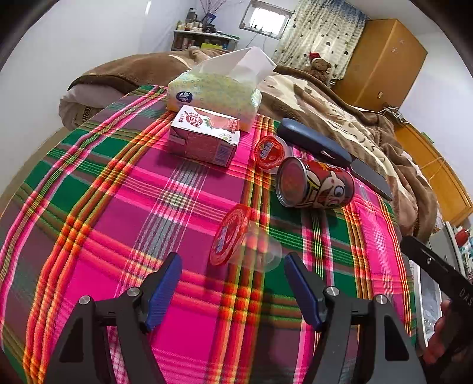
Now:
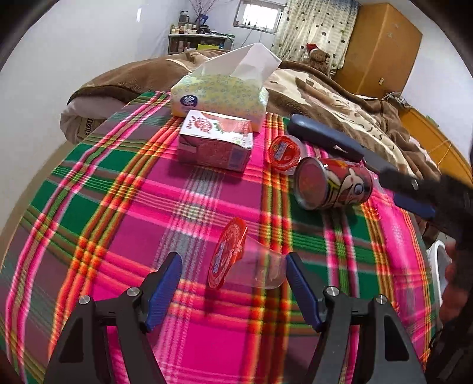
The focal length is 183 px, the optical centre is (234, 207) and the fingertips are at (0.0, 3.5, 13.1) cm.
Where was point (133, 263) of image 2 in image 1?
[115, 242]
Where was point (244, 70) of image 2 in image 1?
[241, 72]
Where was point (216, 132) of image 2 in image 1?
[205, 127]
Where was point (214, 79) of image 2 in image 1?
[211, 78]
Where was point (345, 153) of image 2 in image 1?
[332, 159]
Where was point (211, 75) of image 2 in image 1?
[208, 74]
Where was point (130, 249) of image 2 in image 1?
[114, 229]
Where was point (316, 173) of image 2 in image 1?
[297, 173]
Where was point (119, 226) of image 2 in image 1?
[106, 207]
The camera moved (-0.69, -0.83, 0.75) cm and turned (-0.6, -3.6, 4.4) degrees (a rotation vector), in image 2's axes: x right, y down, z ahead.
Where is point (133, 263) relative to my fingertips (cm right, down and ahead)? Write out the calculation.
In image 1: (115, 242)
Lens distortion: large, but it mostly cancels out here
Without the rotation = (115, 242) rotated by (0.6, 3.6, -4.4) degrees = (134, 247)
Disparity in y = 247 − 263 = -16 px
Pixels from centre = 247 − 207 = 40 px
Depth = (focal length × move down − pixels from centre × move ahead) ÷ disparity = (183 × (-0.83) − 40 × 0.75) ÷ (-16) = (-151.89 − 30) ÷ (-16) = -181.89 ÷ (-16) = 11.4 cm
Right of the camera ≈ -7.3 cm
Down from the camera ≈ 4.0 cm
Offset = (right, down, depth) − fingertips = (-7.3, 4.0, 11.4) − (0.0, 3.5, 13.1) = (-7.3, 0.5, -1.7) cm
Would closing now pinch that exact spot? no
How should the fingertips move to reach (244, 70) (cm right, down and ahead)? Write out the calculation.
In image 1: (241, 72)
Lens distortion: too large to triangulate
Depth by eye ≈ 20.0 cm
Right of the camera ≈ 1.5 cm
Down from the camera ≈ -19.1 cm
Offset = (right, down, depth) − fingertips = (1.5, -19.1, 20.0) − (0.0, 3.5, 13.1) = (1.5, -22.6, 6.9) cm
Would closing now pinch that exact spot? no
